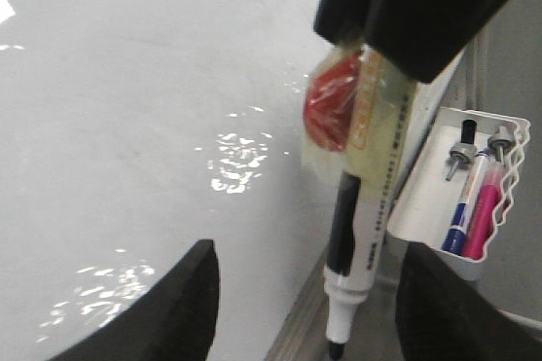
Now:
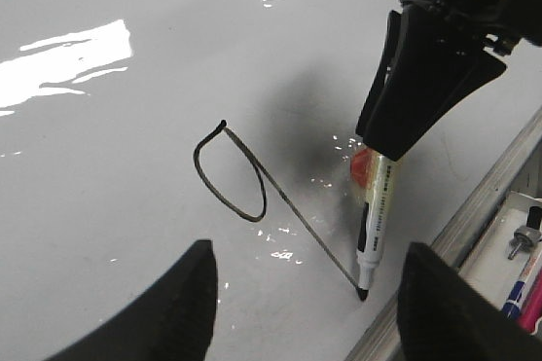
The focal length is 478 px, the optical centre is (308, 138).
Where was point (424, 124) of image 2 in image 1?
moved
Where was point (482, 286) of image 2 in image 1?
[422, 215]
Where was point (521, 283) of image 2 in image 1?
[462, 205]
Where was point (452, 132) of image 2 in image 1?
hidden
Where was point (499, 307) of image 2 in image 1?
[444, 237]
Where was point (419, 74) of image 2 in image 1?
moved
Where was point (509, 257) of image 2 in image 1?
[447, 178]
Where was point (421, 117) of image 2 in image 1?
moved
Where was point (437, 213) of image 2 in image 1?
hidden
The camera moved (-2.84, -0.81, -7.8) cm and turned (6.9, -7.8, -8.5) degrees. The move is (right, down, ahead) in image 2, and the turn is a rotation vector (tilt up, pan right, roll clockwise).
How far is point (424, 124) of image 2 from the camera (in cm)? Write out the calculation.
Match in image 1: it moved, so can't triangulate
Depth by eye: about 23.8 cm
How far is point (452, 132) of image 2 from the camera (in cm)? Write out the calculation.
Match in image 1: hidden, so can't triangulate
Depth by eye: about 39.0 cm
